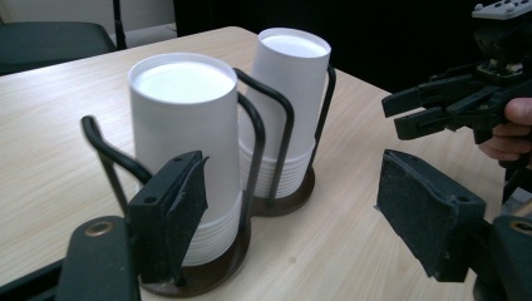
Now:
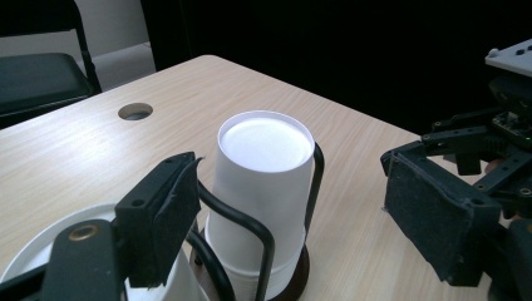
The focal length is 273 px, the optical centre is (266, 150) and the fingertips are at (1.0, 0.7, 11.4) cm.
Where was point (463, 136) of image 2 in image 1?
[452, 82]
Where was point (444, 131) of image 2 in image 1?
[438, 80]
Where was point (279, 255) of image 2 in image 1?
[293, 147]
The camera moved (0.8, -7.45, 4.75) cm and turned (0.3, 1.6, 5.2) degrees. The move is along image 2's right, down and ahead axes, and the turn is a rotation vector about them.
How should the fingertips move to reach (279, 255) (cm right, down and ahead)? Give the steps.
In image 1: (293, 147)
Lens distortion: small
With the camera's turn undone = (293, 147) rotated by (-0.3, -1.6, -5.2) degrees = (285, 146)
Parallax in y = 146 - 255 = -109 px
Pixels from centre = 146 - 150 = -4 px
Depth = (focal length * move down - pixels from centre * move ahead) / parallax = (273 * (-7.45) - (-4) * 4.75) / (-109) = (-2033.85 - (-19)) / (-109) = -2014.85 / (-109) = 18.5 cm
Right of the camera = (x - centre x) * depth / focal length = (279 - 266) * 18.5 / 273 = 0.9 cm
Down from the camera = (y - centre y) * depth / focal length = (255 - 150) * 18.5 / 273 = 7.1 cm
Offset = (right, down, depth) - fingertips = (0.9, 7.1, 18.5) - (1.0, 0.7, 11.4) = (-0.1, 6.4, 7.1) cm
Between the fingers? no
